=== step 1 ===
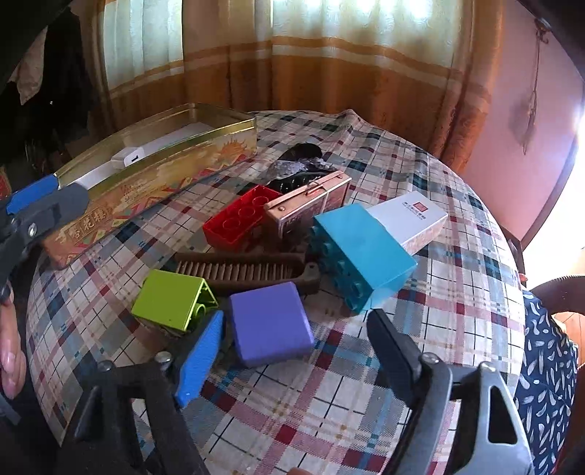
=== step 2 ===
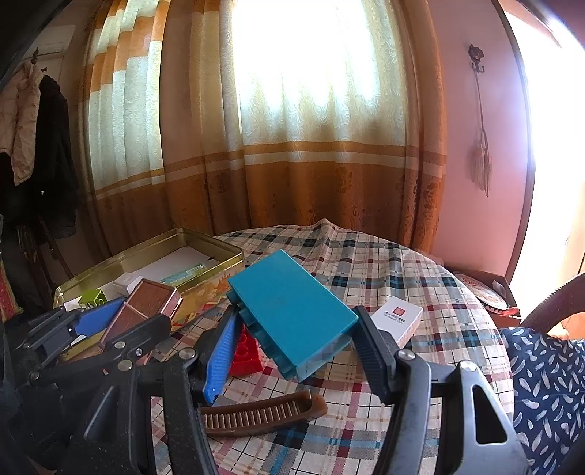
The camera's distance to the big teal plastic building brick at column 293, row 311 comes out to ten centimetres.
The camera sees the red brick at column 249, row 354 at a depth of eighteen centimetres.
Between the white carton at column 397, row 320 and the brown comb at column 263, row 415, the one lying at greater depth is the white carton.
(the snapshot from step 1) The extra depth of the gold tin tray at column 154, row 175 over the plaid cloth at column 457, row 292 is four centimetres.
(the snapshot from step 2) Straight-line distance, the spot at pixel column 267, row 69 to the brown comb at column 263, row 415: eighty-two centimetres.
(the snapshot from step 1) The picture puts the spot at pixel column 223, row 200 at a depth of twenty centimetres.
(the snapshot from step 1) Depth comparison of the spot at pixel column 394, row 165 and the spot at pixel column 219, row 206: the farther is the spot at pixel column 394, row 165.
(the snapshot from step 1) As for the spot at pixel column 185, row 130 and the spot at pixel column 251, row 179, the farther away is the spot at pixel column 185, row 130.
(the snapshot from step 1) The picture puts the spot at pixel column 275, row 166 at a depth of nineteen centimetres.
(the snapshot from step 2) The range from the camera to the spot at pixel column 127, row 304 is fourteen centimetres.
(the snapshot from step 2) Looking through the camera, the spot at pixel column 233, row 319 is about ten centimetres away.
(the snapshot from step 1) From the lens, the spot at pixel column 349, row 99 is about fifty-two centimetres away.
